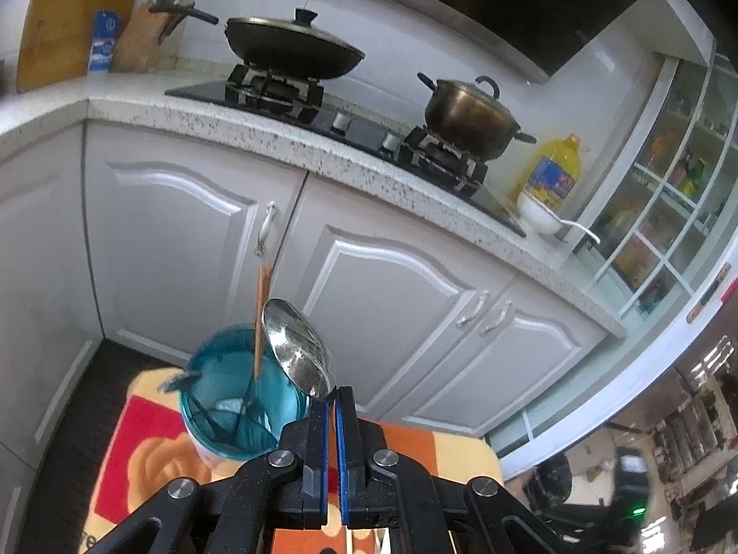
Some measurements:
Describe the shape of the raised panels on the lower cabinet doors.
They are roughly rectangular with a curved, arched top edge.
Find the distance between the steel spoon at column 296, row 349 and the camera. Use a full sentence.
The range from the camera to the steel spoon at column 296, row 349 is 11.8 centimeters.
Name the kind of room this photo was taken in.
It was taken in a kitchen.
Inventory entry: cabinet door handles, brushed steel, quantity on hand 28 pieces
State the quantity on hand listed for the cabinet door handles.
28 pieces
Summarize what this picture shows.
A black gripper holds a shiny metal ladle near a teal container of utensils, in front of pale cabinets and a gas stove with two covered pans.
Looking at the picture, what's the actual width of the steel spoon at column 296, row 349? Use a full sentence.
The true width of the steel spoon at column 296, row 349 is 2.0 centimeters.
